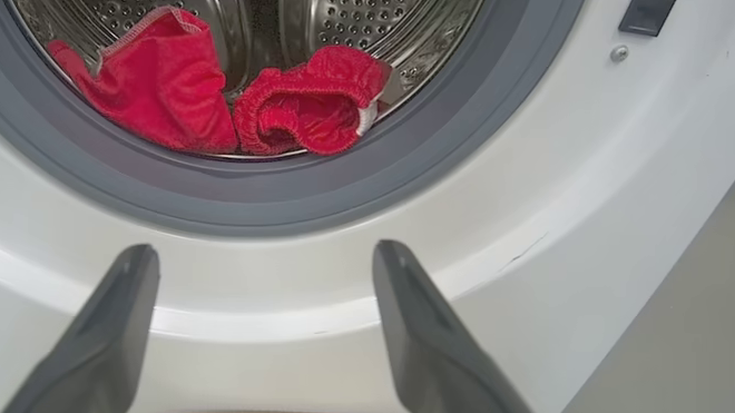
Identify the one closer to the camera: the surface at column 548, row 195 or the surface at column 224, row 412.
surface at column 548, row 195

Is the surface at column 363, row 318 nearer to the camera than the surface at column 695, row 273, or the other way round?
surface at column 363, row 318

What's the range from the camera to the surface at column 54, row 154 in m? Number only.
0.284

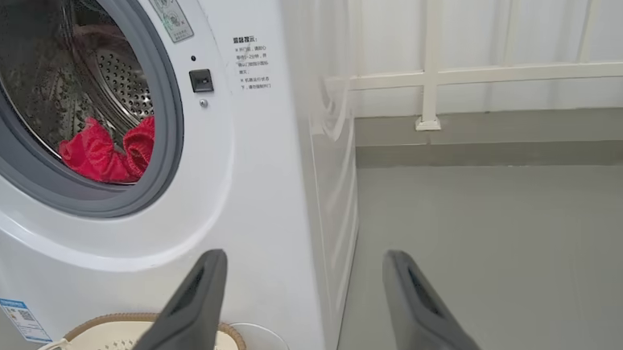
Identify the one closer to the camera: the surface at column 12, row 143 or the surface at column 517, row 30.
surface at column 12, row 143

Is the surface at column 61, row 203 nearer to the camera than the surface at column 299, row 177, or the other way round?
surface at column 299, row 177

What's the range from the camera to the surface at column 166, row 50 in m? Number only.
0.395

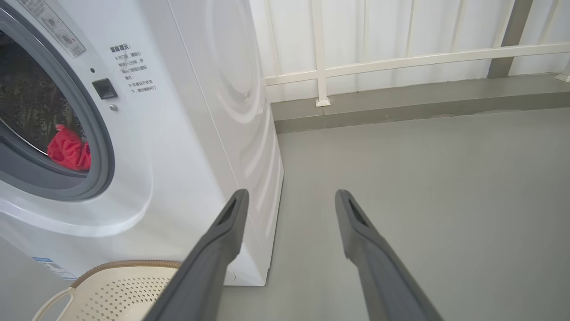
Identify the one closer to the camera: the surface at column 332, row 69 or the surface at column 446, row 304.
surface at column 446, row 304

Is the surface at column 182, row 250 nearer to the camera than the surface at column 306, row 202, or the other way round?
surface at column 182, row 250

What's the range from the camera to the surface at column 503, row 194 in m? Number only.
0.582

